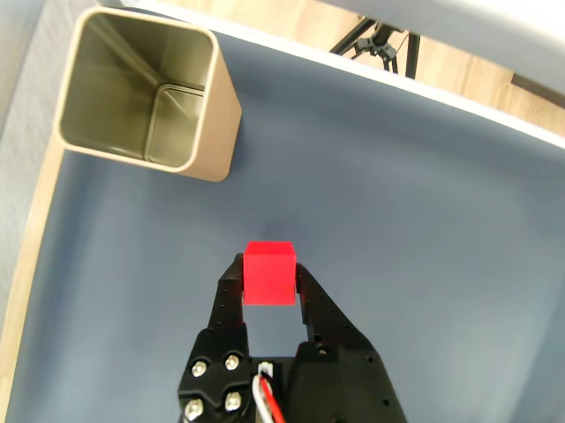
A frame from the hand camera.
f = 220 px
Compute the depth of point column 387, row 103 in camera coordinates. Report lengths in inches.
About 7.2 in.
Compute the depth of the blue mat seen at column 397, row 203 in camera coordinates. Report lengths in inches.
About 7.5 in.
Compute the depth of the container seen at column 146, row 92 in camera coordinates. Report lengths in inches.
About 6.5 in.
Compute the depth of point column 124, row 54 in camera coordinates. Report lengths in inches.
About 5.3 in.
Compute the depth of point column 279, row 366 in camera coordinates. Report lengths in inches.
About 3.2 in.
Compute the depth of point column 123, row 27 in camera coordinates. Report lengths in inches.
About 4.6 in.
